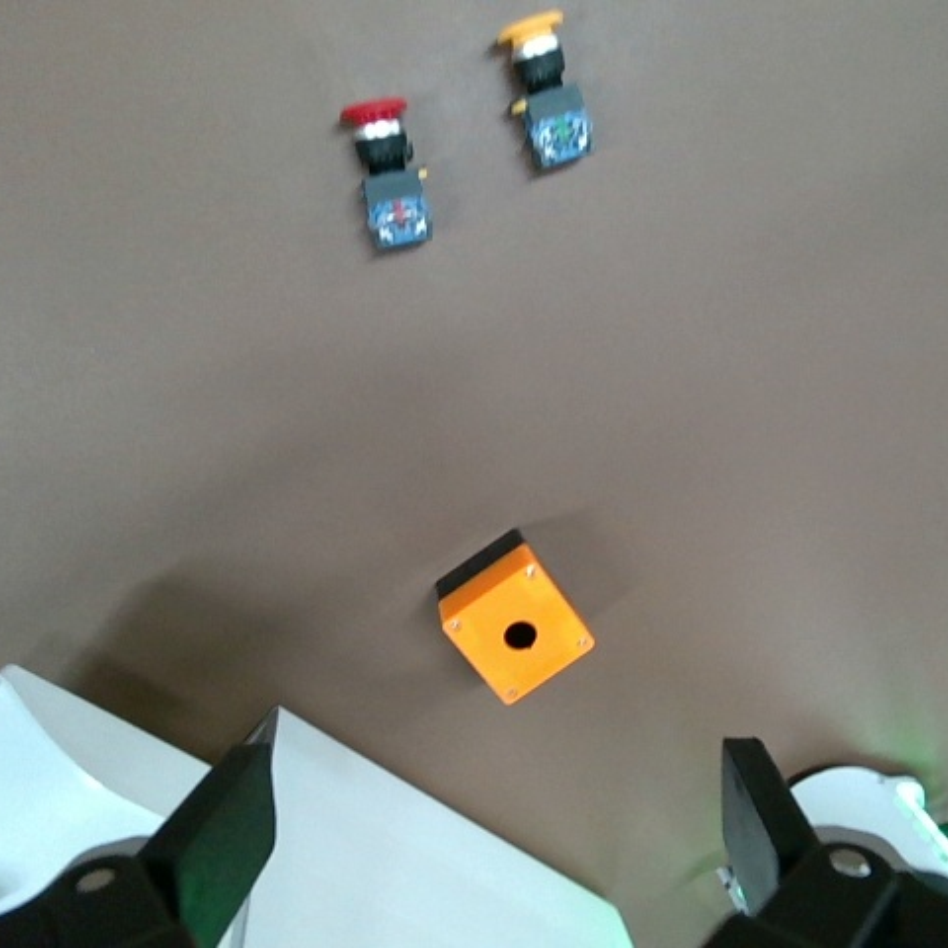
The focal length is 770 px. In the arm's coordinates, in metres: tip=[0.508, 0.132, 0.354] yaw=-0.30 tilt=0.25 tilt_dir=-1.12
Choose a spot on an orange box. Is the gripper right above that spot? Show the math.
Orange box: pixel (506, 613)
Spot straight below the gripper: (430, 410)
Gap right in the image ≈ 0.039 m
Gap up in the image ≈ -0.120 m
Image right, in the arm's axes = (cos(yaw), sin(yaw)) = (cos(-0.30), sin(-0.30)) = (0.955, -0.296)
Image up, in the arm's axes = (-sin(yaw), cos(yaw)) = (0.296, 0.955)
Move = gap right · image right + gap up · image up = 0.039 · (0.955, -0.296) + (-0.120) · (0.296, 0.955) = (0.002, -0.126) m
New position = tip + move = (0.508, 0.132) + (0.002, -0.126) = (0.510, 0.006) m
Length of the move = √(0.002² + (-0.126)²) = 0.126 m
Lined up (within 0.02 m)? 0.126 ≥ 0.02, so no
